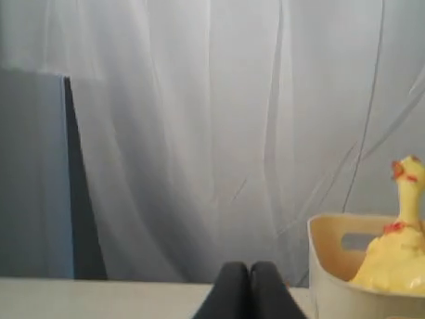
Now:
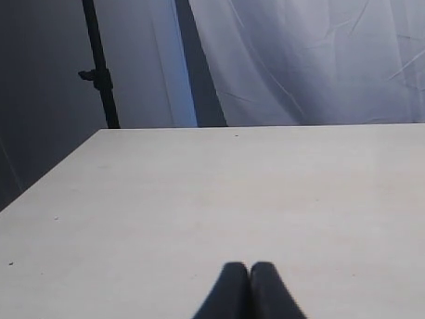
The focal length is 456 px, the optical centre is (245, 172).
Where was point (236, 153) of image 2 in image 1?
[110, 313]
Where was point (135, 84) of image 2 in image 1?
[10, 224]
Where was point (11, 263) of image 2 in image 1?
out of view
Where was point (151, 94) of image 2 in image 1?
[26, 235]
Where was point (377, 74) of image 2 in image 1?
[254, 238]
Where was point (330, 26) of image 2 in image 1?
[214, 192]
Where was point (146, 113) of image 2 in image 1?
[16, 255]
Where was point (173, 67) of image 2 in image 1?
[55, 210]
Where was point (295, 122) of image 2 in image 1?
[174, 274]
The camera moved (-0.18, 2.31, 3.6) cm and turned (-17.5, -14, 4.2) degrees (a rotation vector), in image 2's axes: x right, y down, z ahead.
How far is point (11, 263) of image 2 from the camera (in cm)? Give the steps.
Match in image 1: out of view, so can't triangulate
Depth by eye ≈ 46.7 cm
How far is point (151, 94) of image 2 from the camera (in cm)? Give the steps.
Match in image 1: (26, 235)
Lens distortion: small
With the camera's turn undone = (26, 235) rotated by (17.5, 14, -4.2) degrees = (151, 105)
Disparity in y = 105 - 94 = 11 px
Pixels from centre = 105 - 172 = -67 px
Depth = (focal length * move down - pixels from centre * move ahead) / disparity = (456 * 2.31 - (-67) * 3.6) / 11 = (1053.36 - (-241.2)) / 11 = 1294.56 / 11 = 117.7 cm
